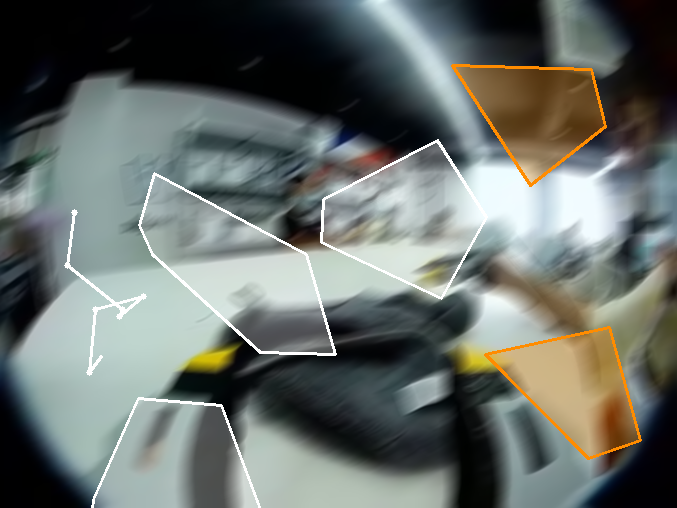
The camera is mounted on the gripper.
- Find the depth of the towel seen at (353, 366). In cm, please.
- 18 cm from the camera.
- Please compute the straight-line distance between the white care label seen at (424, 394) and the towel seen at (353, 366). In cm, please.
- Looks like 7 cm.
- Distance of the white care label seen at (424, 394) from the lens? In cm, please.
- Roughly 14 cm.
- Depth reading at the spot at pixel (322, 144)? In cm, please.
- 276 cm.
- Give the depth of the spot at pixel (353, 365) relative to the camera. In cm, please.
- It's roughly 18 cm from the lens.
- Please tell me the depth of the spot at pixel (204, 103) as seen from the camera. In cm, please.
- Looks like 192 cm.
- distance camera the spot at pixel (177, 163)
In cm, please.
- 186 cm from the camera.
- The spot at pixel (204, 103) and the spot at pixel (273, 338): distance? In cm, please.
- That's roughly 306 cm.
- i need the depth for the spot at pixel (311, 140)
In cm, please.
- About 252 cm from the camera.
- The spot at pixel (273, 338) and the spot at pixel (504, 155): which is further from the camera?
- The spot at pixel (504, 155) is the farther one.
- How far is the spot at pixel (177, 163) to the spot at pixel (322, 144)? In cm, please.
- About 187 cm apart.
